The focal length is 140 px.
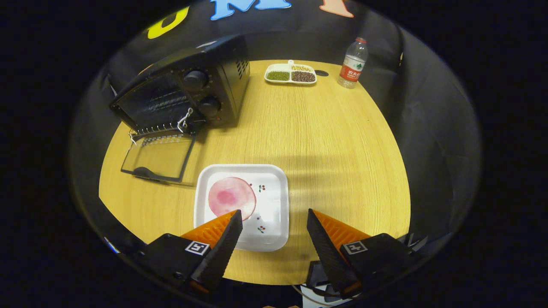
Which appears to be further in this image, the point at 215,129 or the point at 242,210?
the point at 215,129

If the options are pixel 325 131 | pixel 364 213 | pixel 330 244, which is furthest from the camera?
pixel 325 131

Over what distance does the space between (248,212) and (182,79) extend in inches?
10.33

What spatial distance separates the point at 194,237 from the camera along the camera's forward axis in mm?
74

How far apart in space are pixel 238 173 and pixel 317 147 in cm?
15.1

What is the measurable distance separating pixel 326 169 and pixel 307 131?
0.309ft

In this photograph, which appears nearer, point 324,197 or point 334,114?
point 324,197

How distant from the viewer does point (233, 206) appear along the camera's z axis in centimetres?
19.4

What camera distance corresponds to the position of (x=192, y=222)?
7.16 inches

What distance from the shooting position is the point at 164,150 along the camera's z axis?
0.26 m

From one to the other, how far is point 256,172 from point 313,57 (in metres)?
0.65

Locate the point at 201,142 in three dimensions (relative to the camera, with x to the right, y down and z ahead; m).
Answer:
(-0.164, -0.034, 0.263)

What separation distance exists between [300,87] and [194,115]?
29.5 centimetres

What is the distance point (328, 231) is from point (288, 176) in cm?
13.8

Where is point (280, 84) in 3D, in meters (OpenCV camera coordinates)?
(0.007, -0.243, 0.359)

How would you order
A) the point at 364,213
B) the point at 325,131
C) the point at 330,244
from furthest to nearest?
the point at 325,131
the point at 364,213
the point at 330,244

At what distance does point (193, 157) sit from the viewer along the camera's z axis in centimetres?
24.5

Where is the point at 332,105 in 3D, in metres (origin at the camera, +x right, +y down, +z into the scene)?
(0.139, -0.148, 0.310)

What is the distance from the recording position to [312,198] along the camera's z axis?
20.5 centimetres

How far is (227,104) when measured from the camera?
0.694 feet

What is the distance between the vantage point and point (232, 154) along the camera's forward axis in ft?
0.81

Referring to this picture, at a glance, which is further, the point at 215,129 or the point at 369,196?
the point at 215,129

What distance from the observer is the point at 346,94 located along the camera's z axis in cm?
33.7
